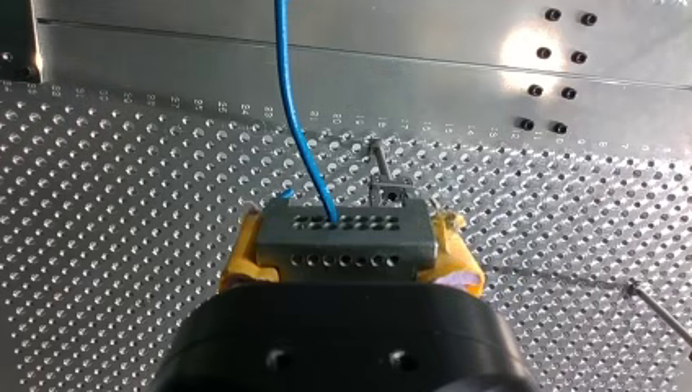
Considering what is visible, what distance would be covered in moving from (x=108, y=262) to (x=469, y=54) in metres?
0.41

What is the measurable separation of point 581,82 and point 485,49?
9.2 centimetres

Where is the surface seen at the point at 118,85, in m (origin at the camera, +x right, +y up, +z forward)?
(-0.205, 0.111, 0.441)

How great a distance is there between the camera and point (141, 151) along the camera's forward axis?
18.22 inches

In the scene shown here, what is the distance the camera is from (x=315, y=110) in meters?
0.45

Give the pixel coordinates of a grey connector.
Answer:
(343, 240)

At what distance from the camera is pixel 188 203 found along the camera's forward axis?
48.2cm

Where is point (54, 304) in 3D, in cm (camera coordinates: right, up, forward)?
(-31.2, -10.1, 52.4)

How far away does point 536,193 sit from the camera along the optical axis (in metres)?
0.48

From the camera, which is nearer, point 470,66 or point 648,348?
point 470,66

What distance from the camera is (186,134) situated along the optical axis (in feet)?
1.50

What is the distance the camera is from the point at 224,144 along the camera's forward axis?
461 mm

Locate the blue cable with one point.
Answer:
[291, 115]

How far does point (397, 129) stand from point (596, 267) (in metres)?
0.25

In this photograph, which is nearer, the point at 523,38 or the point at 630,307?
the point at 523,38

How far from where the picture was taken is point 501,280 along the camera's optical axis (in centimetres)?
51.5

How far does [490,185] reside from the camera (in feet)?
1.56

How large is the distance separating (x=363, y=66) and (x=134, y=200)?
255 mm
